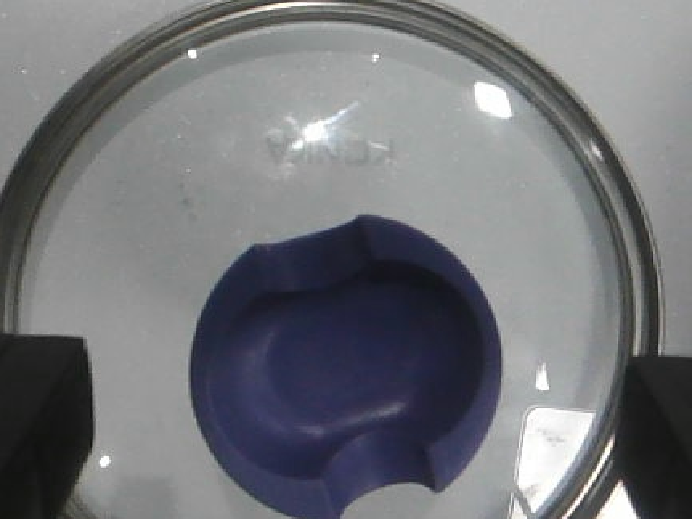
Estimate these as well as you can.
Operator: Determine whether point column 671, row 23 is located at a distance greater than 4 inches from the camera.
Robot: yes
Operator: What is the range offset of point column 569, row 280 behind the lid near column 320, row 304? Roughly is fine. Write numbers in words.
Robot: two inches
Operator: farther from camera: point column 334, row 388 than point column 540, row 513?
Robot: no
